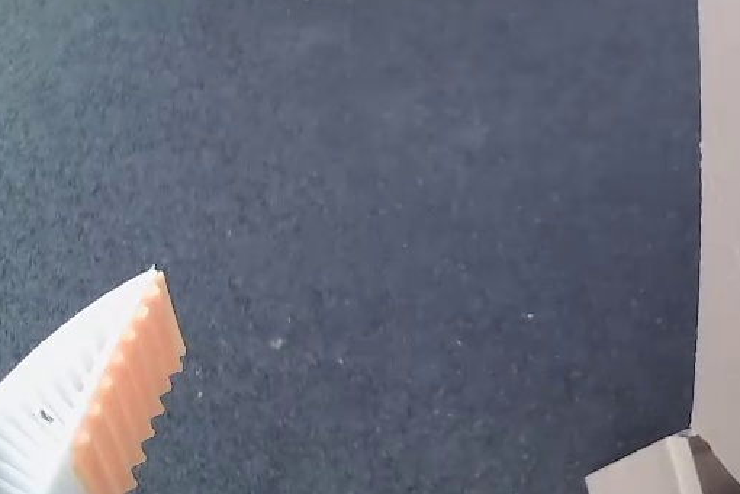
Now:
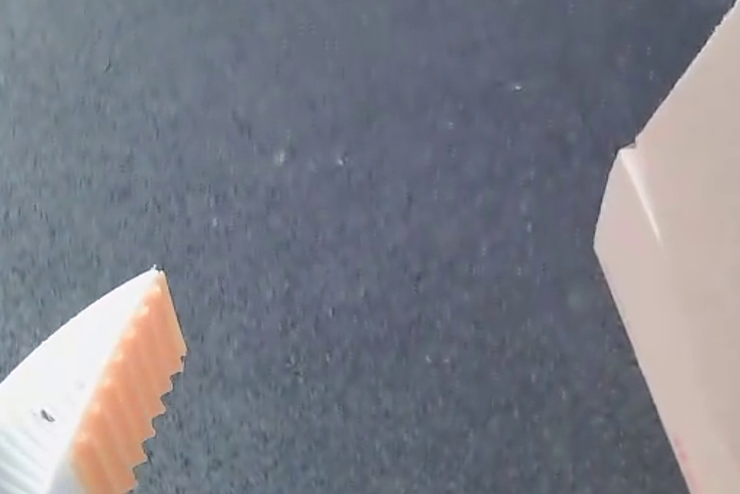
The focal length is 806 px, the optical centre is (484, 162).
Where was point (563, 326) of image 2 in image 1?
out of view
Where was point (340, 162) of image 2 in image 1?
[340, 360]
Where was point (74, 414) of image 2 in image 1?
on the gripper
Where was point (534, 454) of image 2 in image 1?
out of view
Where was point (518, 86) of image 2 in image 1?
[531, 314]
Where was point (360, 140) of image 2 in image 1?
[364, 341]
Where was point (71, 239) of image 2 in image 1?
hidden
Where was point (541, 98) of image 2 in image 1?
[552, 329]
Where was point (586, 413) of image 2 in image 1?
out of view
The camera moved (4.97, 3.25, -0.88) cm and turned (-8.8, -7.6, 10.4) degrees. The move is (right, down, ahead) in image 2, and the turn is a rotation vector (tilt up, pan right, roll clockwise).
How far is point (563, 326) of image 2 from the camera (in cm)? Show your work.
Match in image 1: out of view, so can't triangulate
Depth ≈ 27.2 cm
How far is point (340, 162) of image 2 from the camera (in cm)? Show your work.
Match in image 1: (340, 360)
Lens distortion: too large to triangulate
Depth ≈ 29.8 cm
